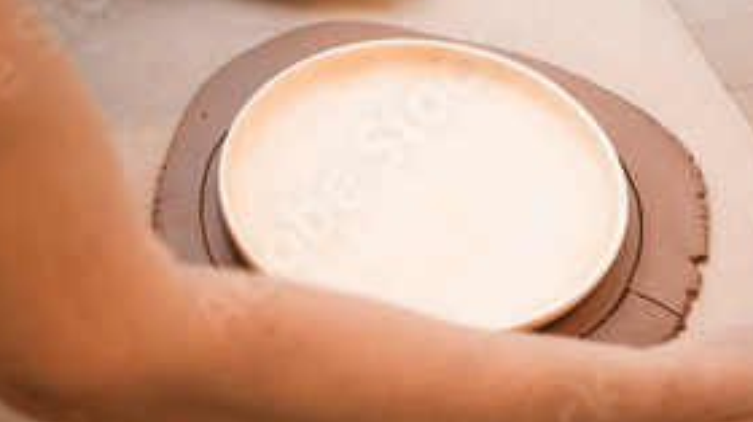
[request] Find the distance between the clay disc and the camera.
[reply] Around 42.2in.
[request] What is the distance between the camera and the round clay plate?
[reply] Around 40.2in.
[request] How long would a straight line from the clay disc seen at (633, 135) to the round clay plate seen at (423, 184) be?
[reply] Around 5.5in.
